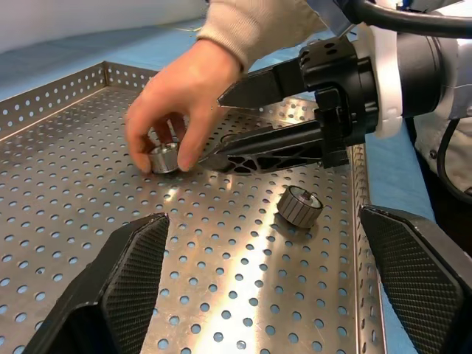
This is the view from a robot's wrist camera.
How wide is the metal rollers at pixel column 164, row 158 from the gripper's point of view? Reply in plain English.
Answer:
For the metal rollers at pixel column 164, row 158, the width is 1.0 inches.
